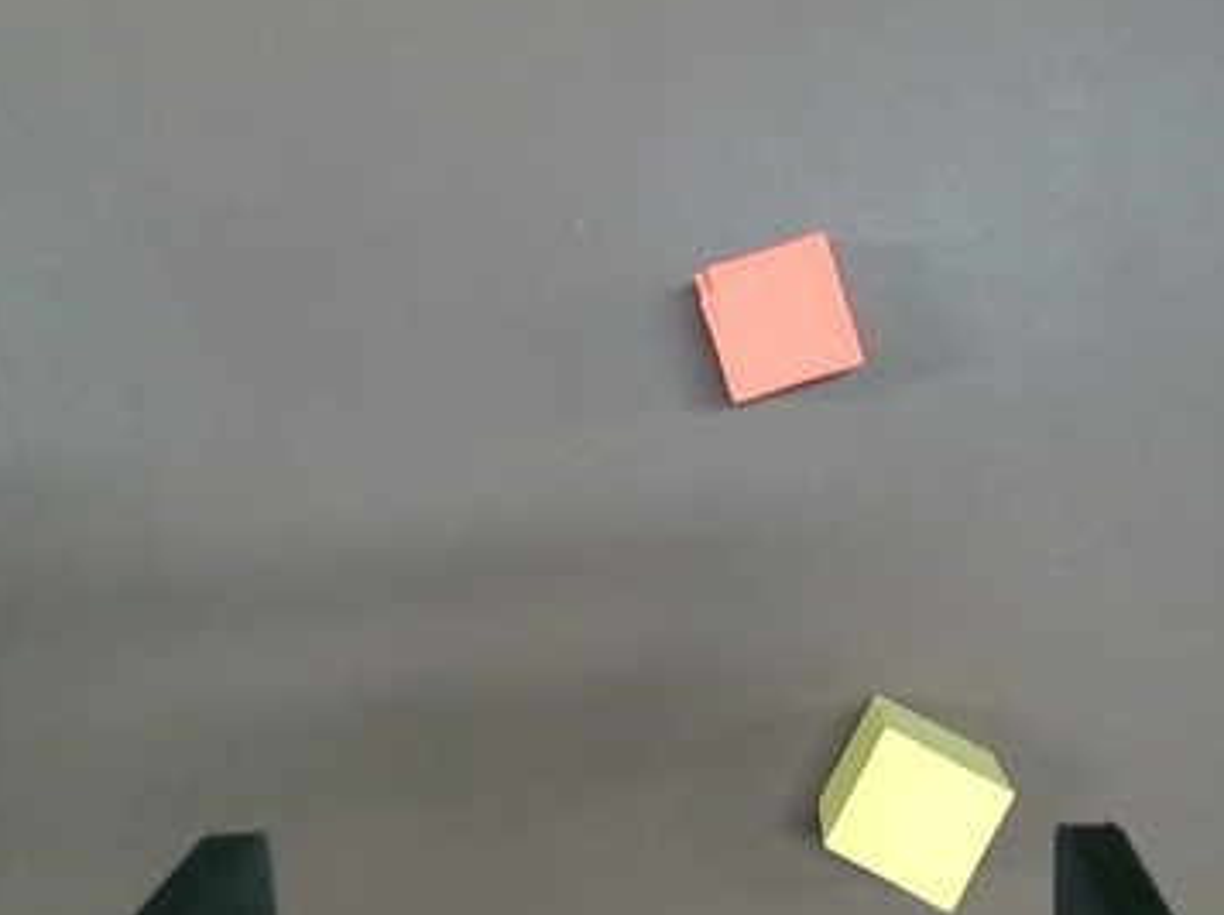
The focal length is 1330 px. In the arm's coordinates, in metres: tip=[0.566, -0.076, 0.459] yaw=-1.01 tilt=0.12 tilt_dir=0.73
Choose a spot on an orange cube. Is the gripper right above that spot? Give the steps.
Orange cube: at (773, 306)
Spot straight below the gripper: (743, 486)
Offset right in the picture ≈ 0.015 m
Offset up in the picture ≈ 0.082 m
Picture right, in the arm's axes = (cos(yaw), sin(yaw)) = (cos(-1.01), sin(-1.01)) = (0.532, -0.847)
Picture up, in the arm's axes = (-sin(yaw), cos(yaw)) = (0.847, 0.532)
Move = offset right * picture right + offset up * picture up = 0.015 * (0.532, -0.847) + 0.082 * (0.847, 0.532) = (0.077, 0.031) m
Target = tip + move = (0.566, -0.076) + (0.077, 0.031) = (0.643, -0.045) m
Length of the move = sqrt(0.077^2 + 0.031^2) = 0.083 m
Lined up (within 0.02 m)? 0.083 >= 0.02, so no
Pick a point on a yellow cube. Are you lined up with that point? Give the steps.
Yellow cube: at (920, 800)
Spot straight below the gripper: (743, 486)
Offset right in the picture ≈ 0.074 m
Offset up in the picture ≈ -0.132 m
Picture right, in the arm's axes = (cos(yaw), sin(yaw)) = (cos(-1.01), sin(-1.01)) = (0.532, -0.847)
Picture up, in the arm's axes = (-sin(yaw), cos(yaw)) = (0.847, 0.532)
Move = offset right * picture right + offset up * picture up = 0.074 * (0.532, -0.847) + (-0.132) * (0.847, 0.532) = (-0.072, -0.133) m
Target = tip + move = (0.566, -0.076) + (-0.072, -0.133) = (0.494, -0.209) m
Length of the move = sqrt((-0.072)^2 + (-0.133)^2) = 0.151 m
Lined up (within 0.02 m)? 0.151 >= 0.02, so no
